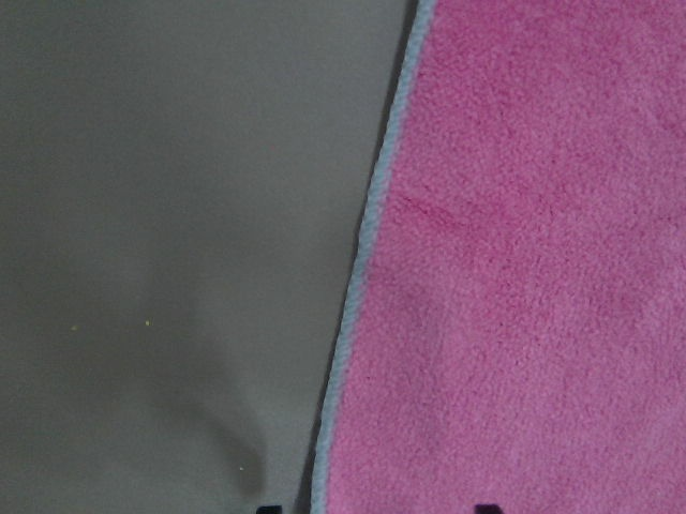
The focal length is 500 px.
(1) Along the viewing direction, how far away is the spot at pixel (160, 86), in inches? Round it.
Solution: ~6 inches.
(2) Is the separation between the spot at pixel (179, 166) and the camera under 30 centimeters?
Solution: Yes.
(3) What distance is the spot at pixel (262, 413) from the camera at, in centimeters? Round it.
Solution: ~16 centimeters.
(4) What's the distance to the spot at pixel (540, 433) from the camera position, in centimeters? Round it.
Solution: ~18 centimeters.
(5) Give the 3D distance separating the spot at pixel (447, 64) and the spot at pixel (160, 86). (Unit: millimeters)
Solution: ~87 millimeters.
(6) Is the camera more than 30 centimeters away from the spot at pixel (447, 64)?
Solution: No.
